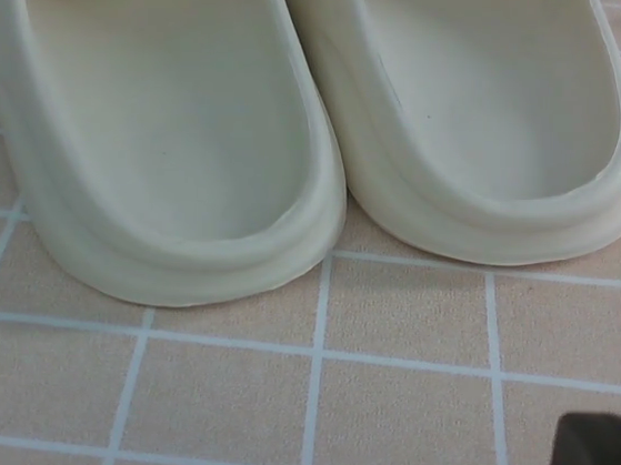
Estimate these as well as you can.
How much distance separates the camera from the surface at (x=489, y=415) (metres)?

Roughly 0.264 m

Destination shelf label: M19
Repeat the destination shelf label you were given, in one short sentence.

The destination shelf label is M19.

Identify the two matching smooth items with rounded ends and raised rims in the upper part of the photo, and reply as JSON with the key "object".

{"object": "slippers"}

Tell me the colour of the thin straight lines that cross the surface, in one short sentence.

The lines are whitish.

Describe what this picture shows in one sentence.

A close view shows part of a pair of cream slippers resting on a beige surface with a pale grid pattern, with a dark object at the bottom right corner.

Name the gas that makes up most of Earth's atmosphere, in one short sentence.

Nitrogen makes up most of Earth's atmosphere.

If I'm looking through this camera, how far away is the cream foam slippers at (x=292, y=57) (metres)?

Roughly 0.308 m

